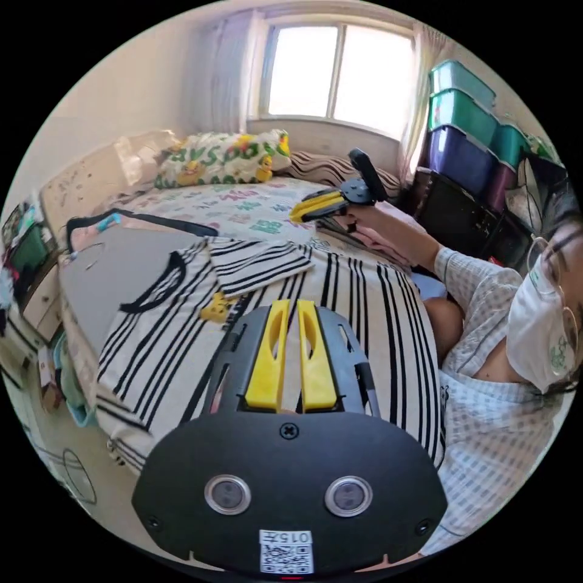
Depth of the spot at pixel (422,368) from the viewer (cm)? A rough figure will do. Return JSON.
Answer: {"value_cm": 33}
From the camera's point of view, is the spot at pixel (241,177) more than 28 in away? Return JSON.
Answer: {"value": true}
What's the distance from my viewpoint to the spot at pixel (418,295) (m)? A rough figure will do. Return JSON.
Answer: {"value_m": 0.51}
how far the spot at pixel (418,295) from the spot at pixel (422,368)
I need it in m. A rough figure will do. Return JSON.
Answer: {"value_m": 0.28}
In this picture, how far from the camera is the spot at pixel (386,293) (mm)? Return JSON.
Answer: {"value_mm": 490}
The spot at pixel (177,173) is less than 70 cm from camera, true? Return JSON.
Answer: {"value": false}
